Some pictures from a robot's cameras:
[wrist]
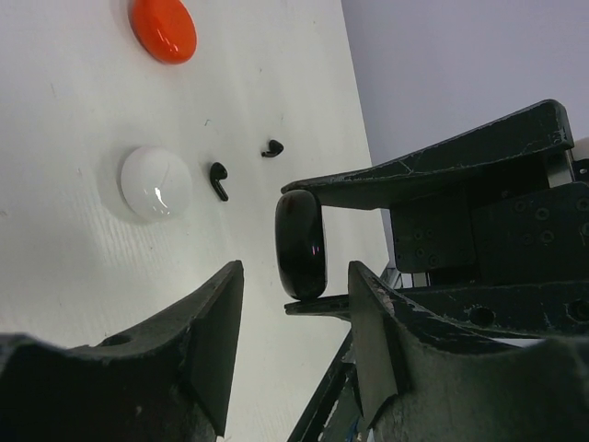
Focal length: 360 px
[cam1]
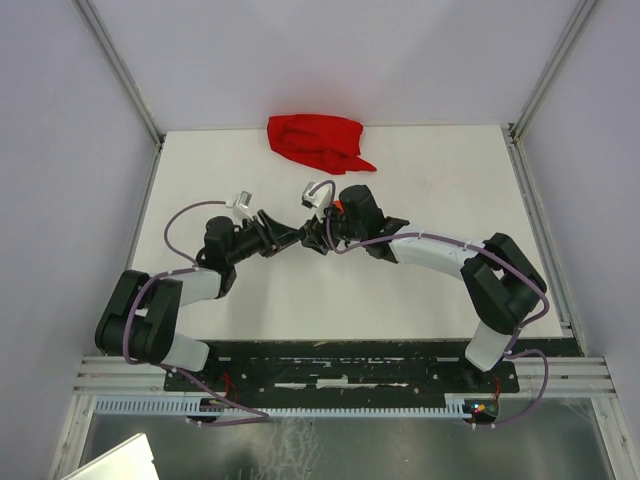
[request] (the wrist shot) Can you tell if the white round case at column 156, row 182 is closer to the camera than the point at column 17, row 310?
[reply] no
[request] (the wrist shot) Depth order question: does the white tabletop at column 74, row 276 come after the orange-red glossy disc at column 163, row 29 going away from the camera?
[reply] no
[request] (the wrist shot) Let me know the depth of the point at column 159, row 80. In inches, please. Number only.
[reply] 10.0
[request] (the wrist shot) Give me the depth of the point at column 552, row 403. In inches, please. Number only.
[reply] 1.4
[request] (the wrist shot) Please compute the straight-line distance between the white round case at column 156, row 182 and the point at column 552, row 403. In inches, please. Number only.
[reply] 8.5
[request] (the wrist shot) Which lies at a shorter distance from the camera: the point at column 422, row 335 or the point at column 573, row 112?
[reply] point at column 422, row 335
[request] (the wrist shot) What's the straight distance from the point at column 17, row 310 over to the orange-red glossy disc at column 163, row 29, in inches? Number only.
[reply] 7.4
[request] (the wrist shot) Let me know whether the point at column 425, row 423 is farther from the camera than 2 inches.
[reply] yes
